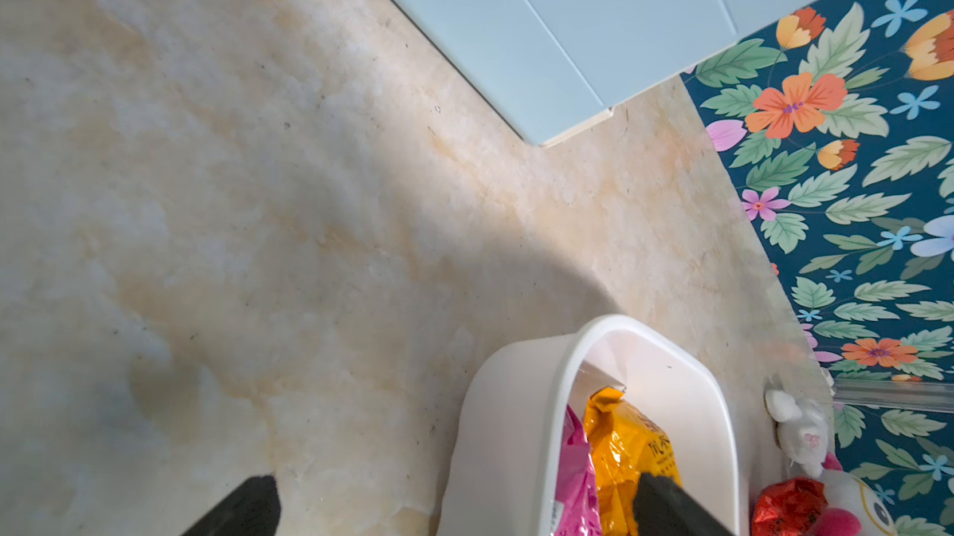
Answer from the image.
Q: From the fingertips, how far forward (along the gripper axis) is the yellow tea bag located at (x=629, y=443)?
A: about 61 mm
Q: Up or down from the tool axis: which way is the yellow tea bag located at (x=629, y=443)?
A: down
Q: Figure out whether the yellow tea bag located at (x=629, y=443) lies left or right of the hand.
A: right
